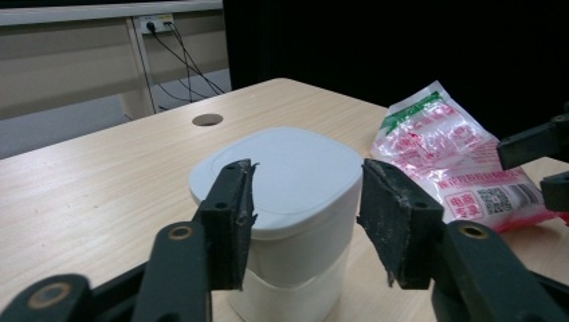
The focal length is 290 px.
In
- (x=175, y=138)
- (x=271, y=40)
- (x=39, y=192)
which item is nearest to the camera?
(x=39, y=192)

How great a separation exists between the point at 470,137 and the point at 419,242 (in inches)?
10.78

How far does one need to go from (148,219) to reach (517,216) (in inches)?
12.81

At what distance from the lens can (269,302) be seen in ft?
0.52

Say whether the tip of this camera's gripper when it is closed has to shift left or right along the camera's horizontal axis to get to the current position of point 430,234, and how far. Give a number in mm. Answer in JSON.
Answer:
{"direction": "right", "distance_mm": 27}

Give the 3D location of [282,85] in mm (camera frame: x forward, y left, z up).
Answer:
(622, 5, 162)

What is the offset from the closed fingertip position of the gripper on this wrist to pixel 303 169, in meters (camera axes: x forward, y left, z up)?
(0.038, 0.000, 0.003)

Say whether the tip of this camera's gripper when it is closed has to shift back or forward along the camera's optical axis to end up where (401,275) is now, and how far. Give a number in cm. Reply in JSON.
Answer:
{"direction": "back", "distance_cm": 3.6}

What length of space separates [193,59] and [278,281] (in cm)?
165.9

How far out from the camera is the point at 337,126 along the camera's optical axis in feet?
1.48

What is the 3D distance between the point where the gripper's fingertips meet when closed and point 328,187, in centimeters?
2.9

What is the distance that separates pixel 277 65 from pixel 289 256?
1.30m

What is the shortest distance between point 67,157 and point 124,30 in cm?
125.9

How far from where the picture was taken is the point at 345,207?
0.475 feet

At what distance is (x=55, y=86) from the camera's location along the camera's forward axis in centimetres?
134.8

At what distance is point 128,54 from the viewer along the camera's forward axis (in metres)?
1.42

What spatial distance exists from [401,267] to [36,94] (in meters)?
1.75

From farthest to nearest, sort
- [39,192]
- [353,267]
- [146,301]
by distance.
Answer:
[39,192], [353,267], [146,301]

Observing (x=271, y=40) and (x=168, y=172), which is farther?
(x=271, y=40)

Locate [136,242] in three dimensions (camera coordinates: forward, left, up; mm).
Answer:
(257, 131, -72)

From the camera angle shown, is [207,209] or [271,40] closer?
[207,209]

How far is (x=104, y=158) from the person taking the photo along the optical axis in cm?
37.3

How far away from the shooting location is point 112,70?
4.659 ft

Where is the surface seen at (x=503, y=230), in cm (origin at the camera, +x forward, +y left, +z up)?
(24.3, -18.4, -5.8)

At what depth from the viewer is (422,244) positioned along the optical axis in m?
0.07

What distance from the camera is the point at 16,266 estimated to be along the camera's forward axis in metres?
0.23

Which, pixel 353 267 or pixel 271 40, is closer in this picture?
pixel 353 267
